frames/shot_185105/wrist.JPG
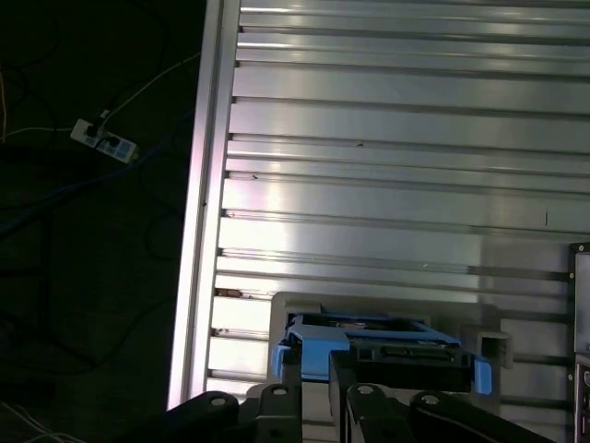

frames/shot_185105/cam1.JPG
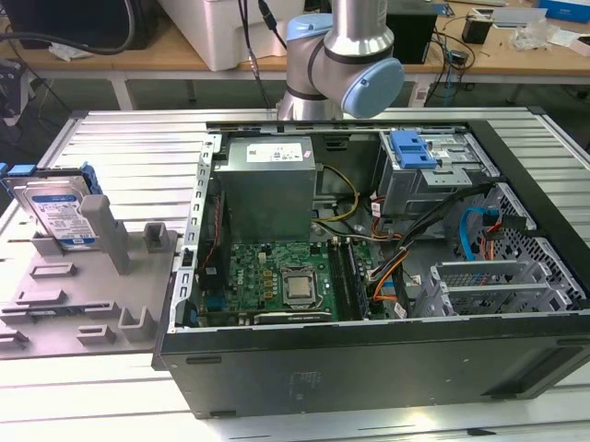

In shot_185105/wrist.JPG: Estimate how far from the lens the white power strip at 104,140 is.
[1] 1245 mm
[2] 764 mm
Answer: [1]
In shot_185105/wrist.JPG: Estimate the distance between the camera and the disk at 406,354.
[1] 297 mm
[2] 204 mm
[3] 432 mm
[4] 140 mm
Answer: [2]
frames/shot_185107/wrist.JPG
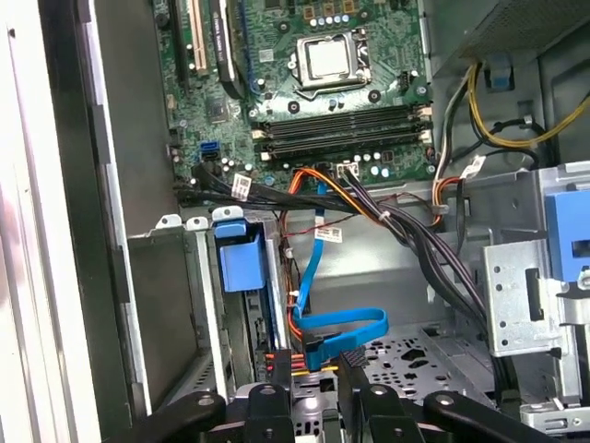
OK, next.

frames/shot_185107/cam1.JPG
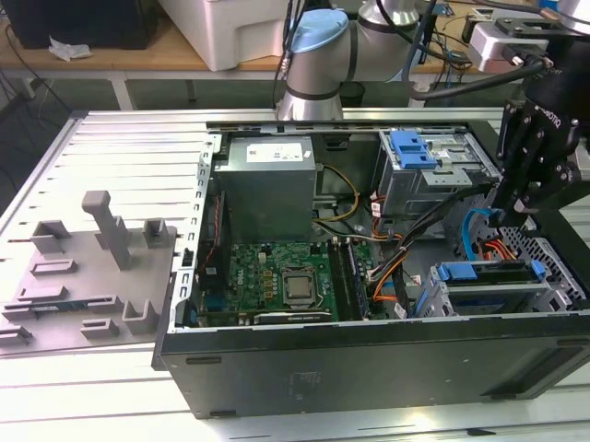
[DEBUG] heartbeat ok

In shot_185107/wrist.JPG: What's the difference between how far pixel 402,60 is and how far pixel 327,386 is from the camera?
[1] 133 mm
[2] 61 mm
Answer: [2]
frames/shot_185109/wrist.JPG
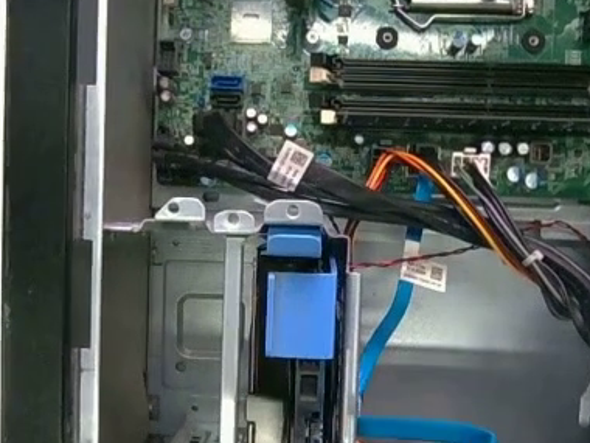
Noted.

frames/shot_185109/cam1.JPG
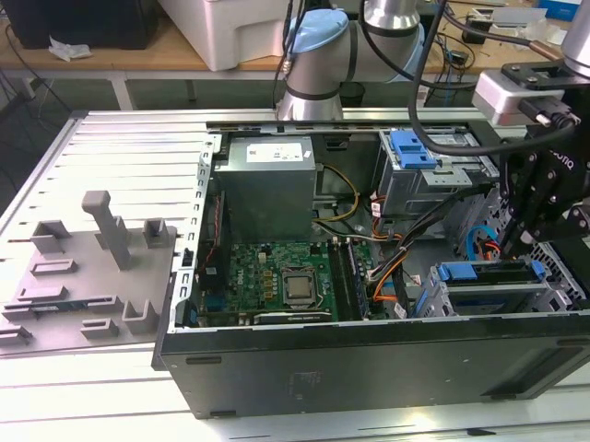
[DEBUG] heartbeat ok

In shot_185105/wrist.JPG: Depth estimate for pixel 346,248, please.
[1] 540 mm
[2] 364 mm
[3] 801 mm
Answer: [2]
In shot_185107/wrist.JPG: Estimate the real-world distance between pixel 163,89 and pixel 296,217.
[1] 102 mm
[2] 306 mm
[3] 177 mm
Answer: [3]
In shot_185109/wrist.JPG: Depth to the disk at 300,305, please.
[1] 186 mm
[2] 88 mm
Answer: [1]
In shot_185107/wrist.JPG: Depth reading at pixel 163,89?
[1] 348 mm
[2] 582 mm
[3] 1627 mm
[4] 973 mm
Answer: [1]
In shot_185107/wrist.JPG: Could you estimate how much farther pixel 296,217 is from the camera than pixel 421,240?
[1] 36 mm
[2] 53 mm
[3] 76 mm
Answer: [3]
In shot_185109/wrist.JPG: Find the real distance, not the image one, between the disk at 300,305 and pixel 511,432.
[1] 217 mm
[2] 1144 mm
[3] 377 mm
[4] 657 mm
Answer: [1]
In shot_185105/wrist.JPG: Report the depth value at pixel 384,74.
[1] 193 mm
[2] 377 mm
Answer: [2]
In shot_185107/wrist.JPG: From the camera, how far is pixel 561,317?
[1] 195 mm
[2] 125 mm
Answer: [1]
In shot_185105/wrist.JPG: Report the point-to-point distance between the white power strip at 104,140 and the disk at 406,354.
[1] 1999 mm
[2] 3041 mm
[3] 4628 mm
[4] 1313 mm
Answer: [4]
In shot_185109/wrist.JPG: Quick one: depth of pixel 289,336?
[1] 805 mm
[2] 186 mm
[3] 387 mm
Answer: [2]
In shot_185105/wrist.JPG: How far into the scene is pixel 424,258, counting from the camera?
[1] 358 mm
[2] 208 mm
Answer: [1]
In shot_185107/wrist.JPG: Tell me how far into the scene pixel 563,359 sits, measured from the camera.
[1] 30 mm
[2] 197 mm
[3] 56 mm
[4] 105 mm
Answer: [2]
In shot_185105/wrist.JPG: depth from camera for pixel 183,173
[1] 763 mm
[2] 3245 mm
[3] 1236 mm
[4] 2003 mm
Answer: [3]
